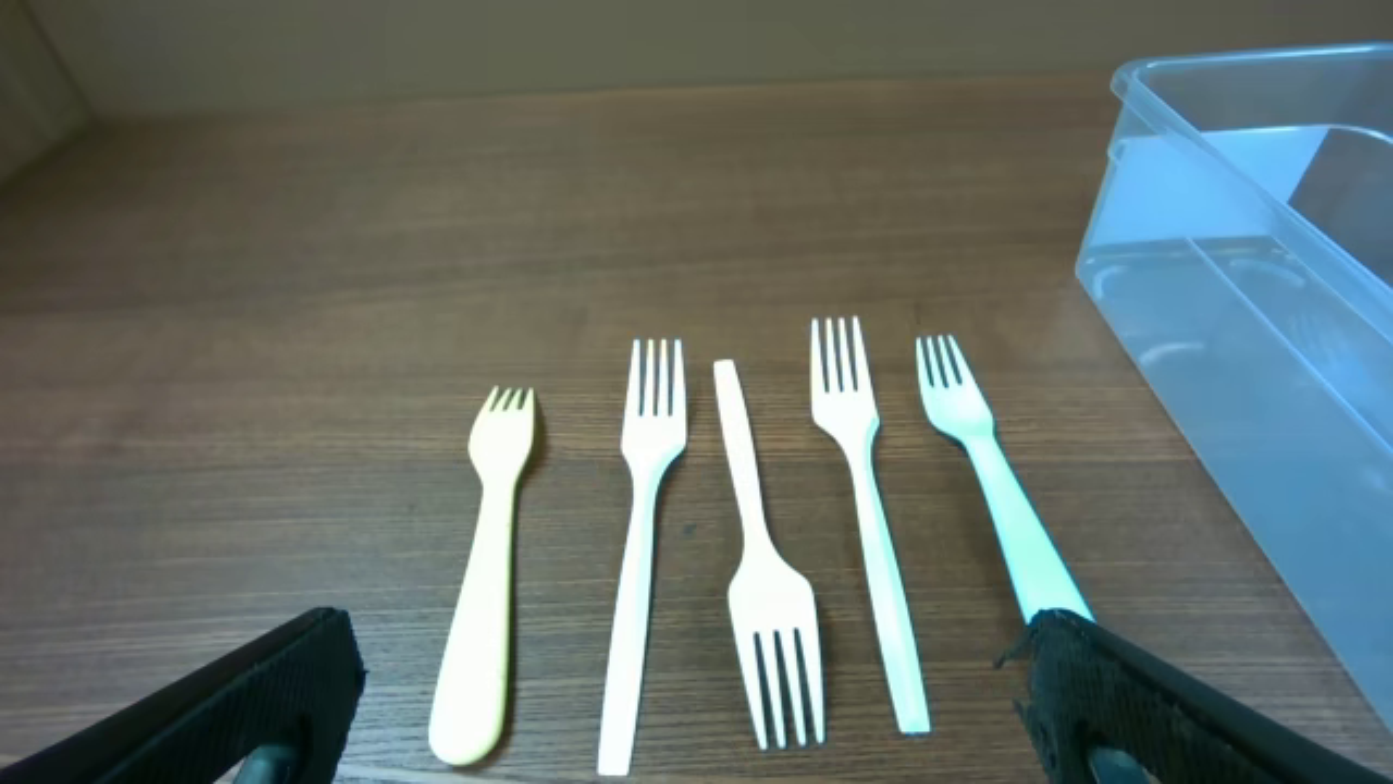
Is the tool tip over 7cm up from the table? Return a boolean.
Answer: True.
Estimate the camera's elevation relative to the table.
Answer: 22.3cm.
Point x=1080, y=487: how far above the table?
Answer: 0.0cm.
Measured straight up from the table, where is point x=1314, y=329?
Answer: 7.8cm.
